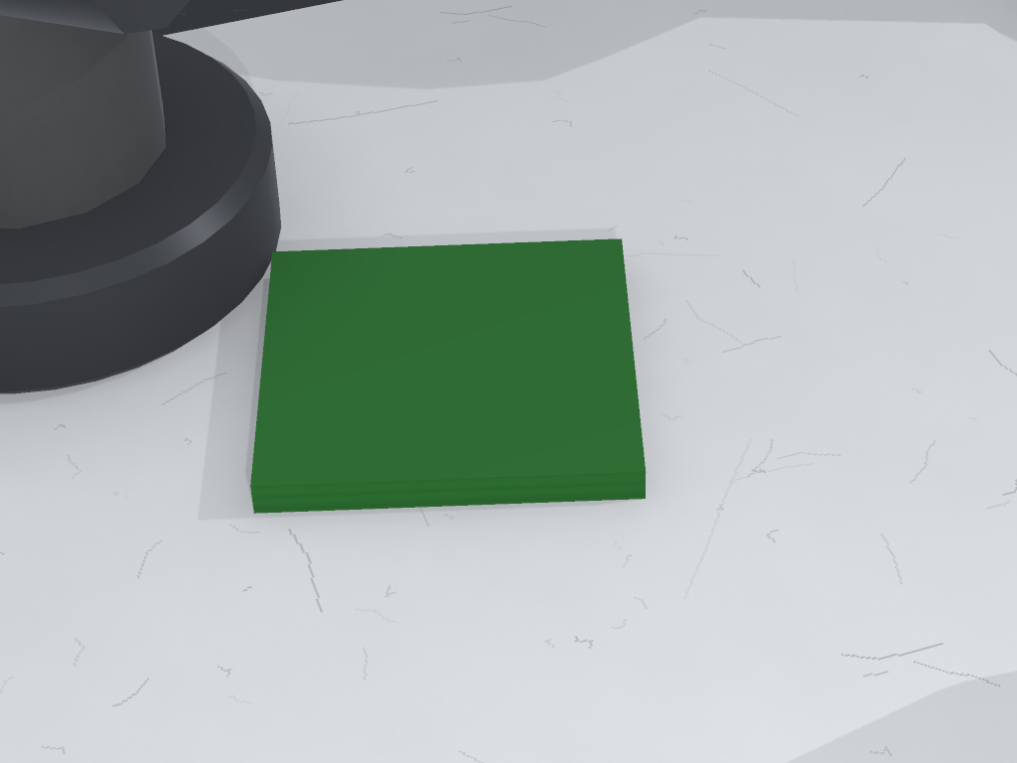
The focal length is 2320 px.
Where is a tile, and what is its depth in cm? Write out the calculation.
Position in the image: (447, 378)
Edge pixels: (260, 382), (634, 368)
Span in pixels = √((634 - 260)² + (382 - 368)²) = 374 px
Actual span ≈ 9.4 cm
Distance from the camera = focal length · actual span / span in pixels = 2320 · 9.4 / 374 = 58.3 cm
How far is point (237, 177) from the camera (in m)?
0.609
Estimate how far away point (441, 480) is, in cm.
55.5
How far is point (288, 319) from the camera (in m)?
0.604
